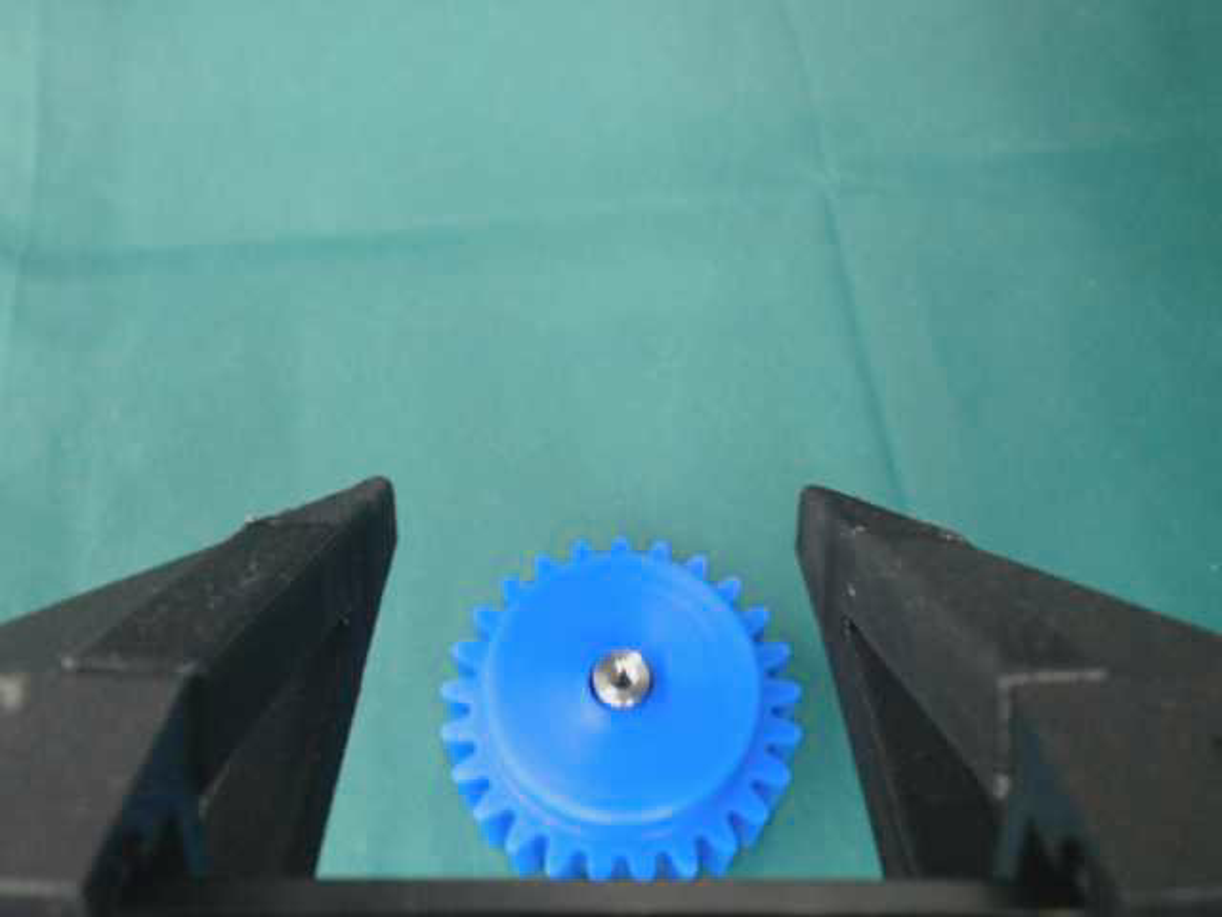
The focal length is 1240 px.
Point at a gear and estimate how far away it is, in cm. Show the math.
Pixel: (621, 734)
Edge pixels: (449, 709), (791, 709)
Span in the image = 791 - 449 = 342 px
True span ≈ 7.6 cm
Distance = focal length · true span / span in the image = 1240 · 7.6 / 342 = 27.6 cm
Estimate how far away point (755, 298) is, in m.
0.363
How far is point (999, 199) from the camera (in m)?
0.381
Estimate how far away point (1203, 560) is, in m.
0.324
